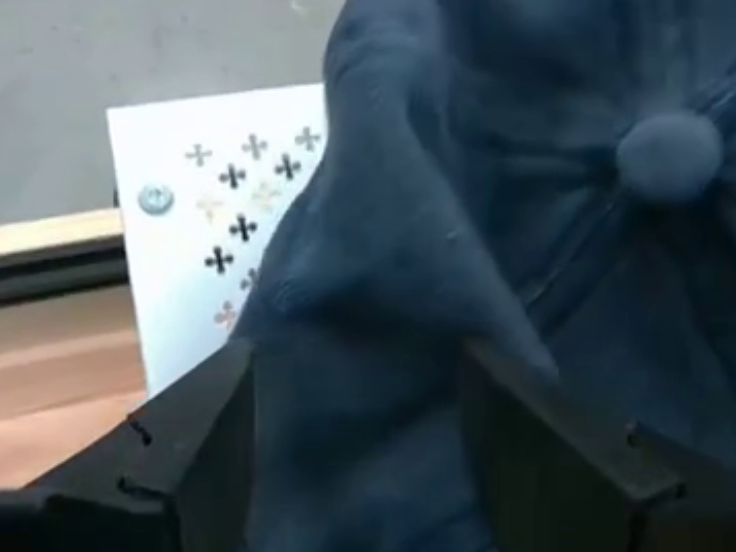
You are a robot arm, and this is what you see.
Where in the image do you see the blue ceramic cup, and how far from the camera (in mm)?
I don't see any blue ceramic cup in this image.
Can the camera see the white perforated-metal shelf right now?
Yes.
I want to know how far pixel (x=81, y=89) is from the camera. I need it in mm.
Roughly 1214 mm from the viewpoint.
